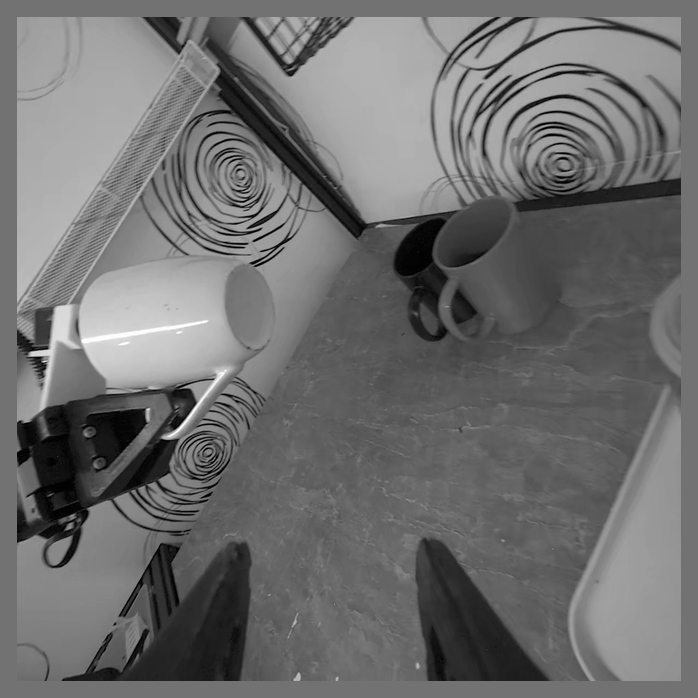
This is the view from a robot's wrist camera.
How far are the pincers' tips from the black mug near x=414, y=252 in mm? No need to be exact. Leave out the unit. 415
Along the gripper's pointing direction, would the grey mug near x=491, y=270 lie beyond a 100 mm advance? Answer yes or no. Yes.
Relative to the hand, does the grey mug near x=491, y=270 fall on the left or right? right
